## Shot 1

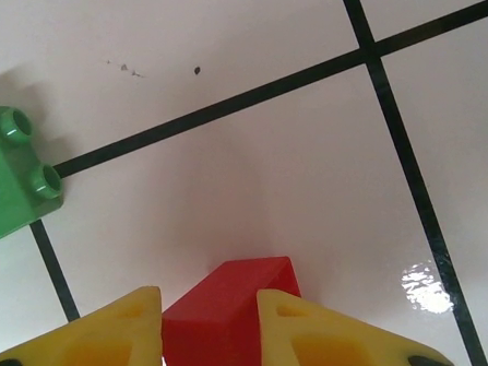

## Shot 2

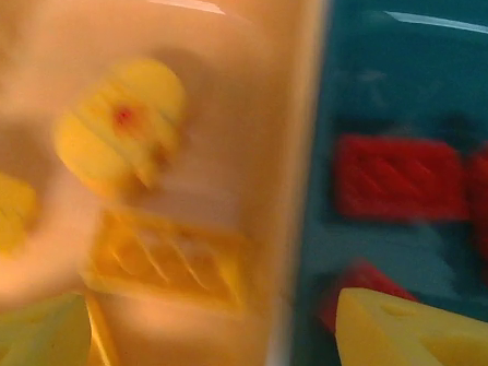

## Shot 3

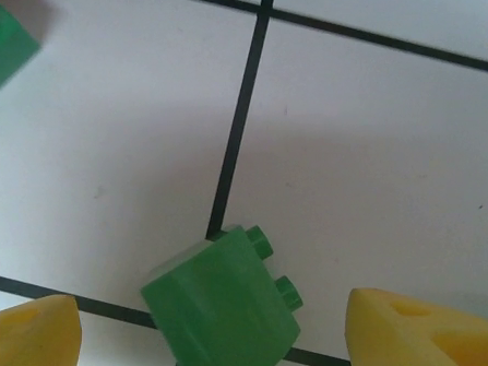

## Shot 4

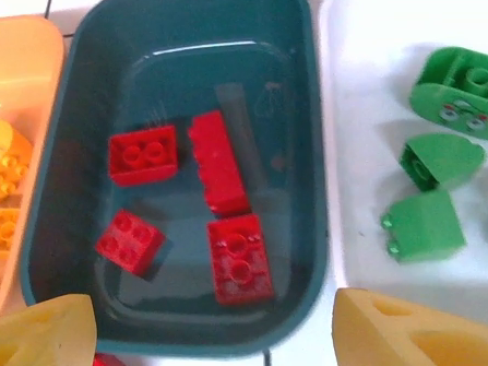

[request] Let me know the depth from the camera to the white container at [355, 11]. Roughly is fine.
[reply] 12 inches.
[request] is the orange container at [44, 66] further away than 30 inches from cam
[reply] No.
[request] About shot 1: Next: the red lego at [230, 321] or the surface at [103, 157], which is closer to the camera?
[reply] The red lego at [230, 321].
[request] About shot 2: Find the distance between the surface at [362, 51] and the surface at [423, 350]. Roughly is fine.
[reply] 8 inches.
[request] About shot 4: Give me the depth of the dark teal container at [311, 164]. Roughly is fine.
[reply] 9 inches.
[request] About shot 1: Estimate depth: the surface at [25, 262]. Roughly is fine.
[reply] 5 inches.
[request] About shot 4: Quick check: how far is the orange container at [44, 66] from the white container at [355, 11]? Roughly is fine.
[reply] 10 inches.
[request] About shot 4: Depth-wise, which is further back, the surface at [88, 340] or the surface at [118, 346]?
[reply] The surface at [118, 346].
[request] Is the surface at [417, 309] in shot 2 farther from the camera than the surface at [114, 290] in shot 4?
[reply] No.
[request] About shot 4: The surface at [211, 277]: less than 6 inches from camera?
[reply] No.
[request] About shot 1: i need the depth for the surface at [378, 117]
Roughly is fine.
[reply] 4 inches.
